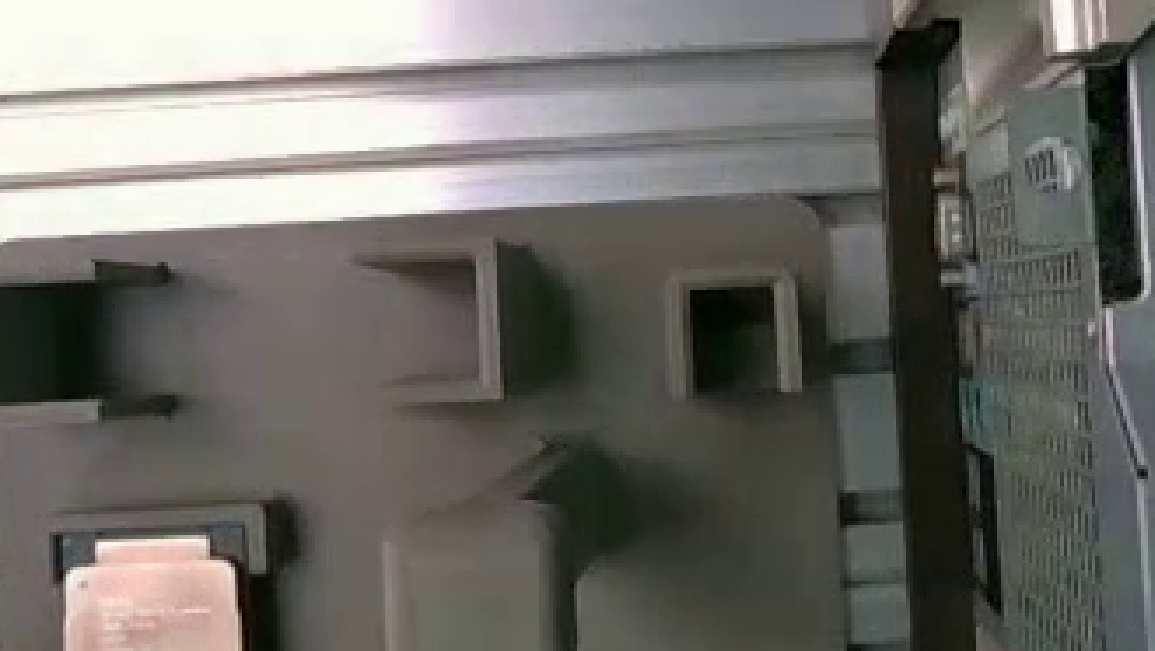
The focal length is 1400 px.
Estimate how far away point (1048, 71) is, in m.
0.237
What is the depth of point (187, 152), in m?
0.367
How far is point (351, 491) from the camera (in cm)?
35.8
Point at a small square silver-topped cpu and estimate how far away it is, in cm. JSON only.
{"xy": [152, 610], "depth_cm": 34.2}
